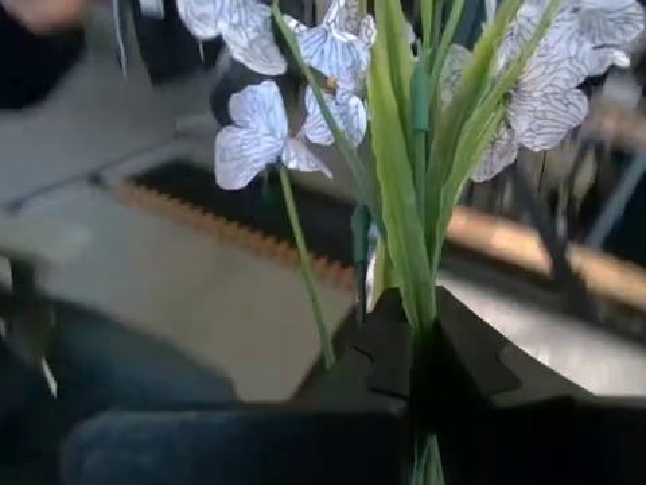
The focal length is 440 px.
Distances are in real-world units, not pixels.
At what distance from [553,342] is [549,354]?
0.076 feet

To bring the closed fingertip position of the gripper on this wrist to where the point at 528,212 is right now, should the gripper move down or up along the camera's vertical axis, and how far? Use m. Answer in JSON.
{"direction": "up", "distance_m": 0.051}

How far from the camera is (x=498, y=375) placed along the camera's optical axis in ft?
0.207

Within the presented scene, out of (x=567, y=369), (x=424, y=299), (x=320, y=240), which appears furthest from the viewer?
(x=320, y=240)

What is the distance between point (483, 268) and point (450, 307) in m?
0.491

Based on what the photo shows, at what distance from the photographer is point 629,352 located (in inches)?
18.13

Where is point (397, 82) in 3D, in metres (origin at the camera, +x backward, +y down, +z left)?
(-0.096, -0.036, -0.017)

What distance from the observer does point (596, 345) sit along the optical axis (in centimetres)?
46.3

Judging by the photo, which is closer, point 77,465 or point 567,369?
point 77,465

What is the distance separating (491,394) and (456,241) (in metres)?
0.561

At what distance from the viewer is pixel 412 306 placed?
91 millimetres

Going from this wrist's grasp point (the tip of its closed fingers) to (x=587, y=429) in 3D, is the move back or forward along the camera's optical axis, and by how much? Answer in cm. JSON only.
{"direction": "back", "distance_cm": 7.2}

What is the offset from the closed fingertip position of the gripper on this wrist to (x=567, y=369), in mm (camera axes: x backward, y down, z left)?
(-320, 114, -231)

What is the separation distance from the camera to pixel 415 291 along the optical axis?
9.7 centimetres

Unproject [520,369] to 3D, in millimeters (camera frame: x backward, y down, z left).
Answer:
(-64, 20, -30)

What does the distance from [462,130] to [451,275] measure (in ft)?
1.529

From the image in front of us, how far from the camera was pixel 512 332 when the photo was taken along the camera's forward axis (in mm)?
466

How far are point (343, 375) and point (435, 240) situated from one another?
0.151 feet

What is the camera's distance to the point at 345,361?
0.228ft

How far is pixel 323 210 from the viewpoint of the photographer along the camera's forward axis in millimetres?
641

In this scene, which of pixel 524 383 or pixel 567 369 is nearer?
pixel 524 383

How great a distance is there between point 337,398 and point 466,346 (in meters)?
0.027

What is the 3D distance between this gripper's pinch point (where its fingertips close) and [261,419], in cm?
7.7

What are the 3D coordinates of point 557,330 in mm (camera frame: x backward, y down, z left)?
(-477, 101, -269)

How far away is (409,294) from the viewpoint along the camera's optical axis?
0.319 feet

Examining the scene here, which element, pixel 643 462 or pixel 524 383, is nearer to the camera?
pixel 643 462

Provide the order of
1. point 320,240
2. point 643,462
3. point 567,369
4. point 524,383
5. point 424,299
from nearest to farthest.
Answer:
point 643,462
point 524,383
point 424,299
point 567,369
point 320,240
